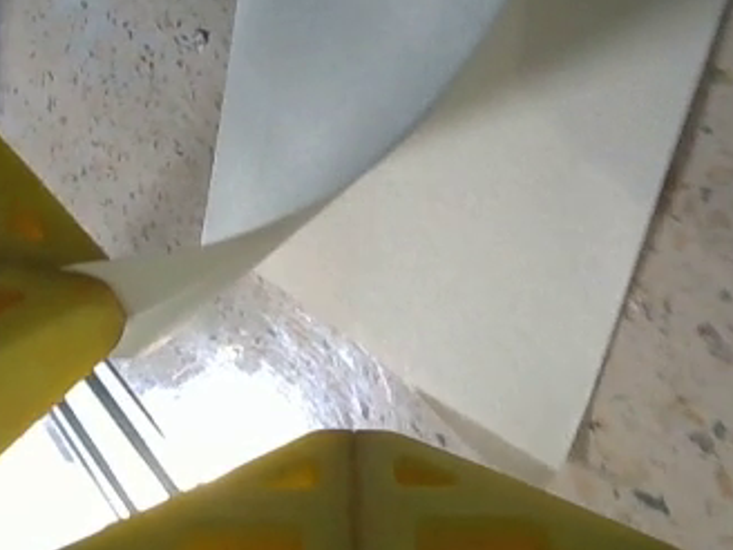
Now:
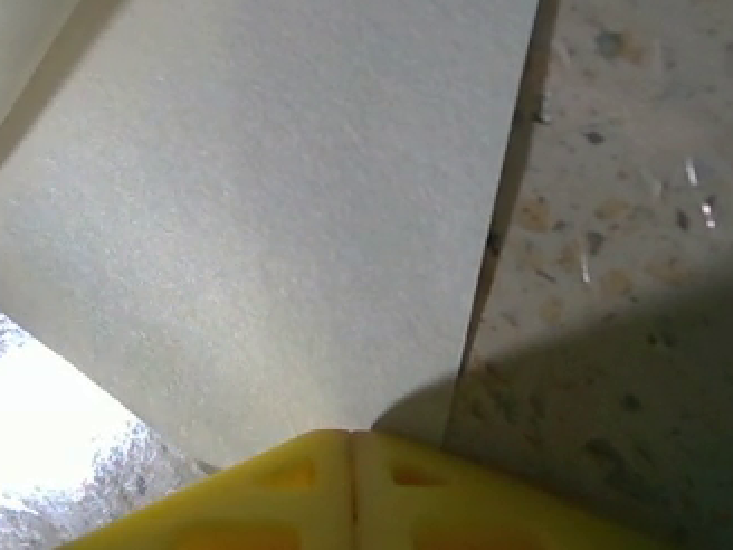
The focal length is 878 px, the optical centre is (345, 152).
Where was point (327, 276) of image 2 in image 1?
[531, 231]
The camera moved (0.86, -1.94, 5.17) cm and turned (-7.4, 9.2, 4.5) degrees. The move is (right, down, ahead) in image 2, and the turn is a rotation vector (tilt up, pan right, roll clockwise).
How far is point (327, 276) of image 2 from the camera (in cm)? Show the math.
In image 1: (531, 231)
Lens distortion: small
Without the rotation = (531, 231) rotated by (7.4, -9.2, -4.5) degrees = (388, 108)
Parallax in y = 108 - 276 = -168 px
Pixels from centre = 108 - 152 = -44 px
Depth = (focal length * move down - pixels from centre * move ahead) / parallax = (878 * (-1.94) - (-44) * 5.17) / (-168) = (-1703.32 - (-227.48)) / (-168) = -1475.84 / (-168) = 8.8 cm
